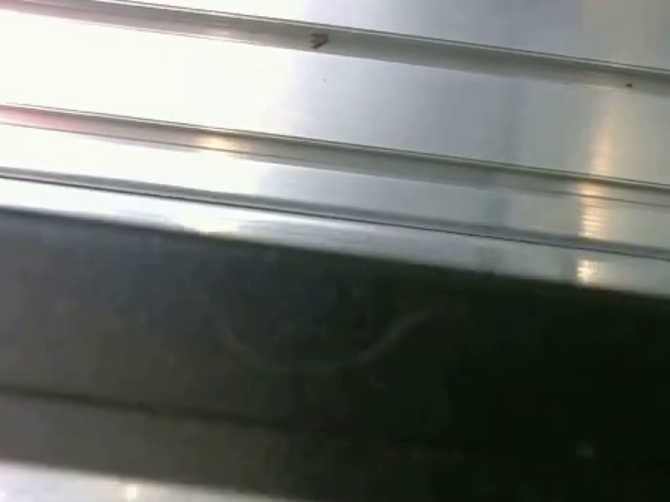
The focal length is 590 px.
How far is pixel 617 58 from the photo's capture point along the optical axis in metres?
0.20

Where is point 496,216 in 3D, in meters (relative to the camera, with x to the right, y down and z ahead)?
(0.057, -0.012, 0.202)

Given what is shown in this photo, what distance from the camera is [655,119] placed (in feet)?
0.66

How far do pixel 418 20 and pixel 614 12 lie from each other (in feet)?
0.23

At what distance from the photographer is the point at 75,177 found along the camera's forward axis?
0.682 feet

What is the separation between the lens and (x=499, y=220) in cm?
20.1

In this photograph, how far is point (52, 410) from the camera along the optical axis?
0.689 feet

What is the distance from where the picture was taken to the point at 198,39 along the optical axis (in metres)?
0.21

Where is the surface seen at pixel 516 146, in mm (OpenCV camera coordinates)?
(64, -37, 203)

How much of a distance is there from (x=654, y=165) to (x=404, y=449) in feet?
0.44

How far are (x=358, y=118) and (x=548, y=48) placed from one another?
7.2 cm

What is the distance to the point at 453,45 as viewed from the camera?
0.20 m

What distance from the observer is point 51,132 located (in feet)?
0.69

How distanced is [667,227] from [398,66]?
110 millimetres

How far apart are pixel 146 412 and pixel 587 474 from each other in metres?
0.15

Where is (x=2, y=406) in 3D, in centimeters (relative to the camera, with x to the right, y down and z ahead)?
(-11.6, 5.4, 21.1)

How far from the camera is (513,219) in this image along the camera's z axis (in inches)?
7.92

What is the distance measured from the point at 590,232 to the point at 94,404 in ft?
0.60
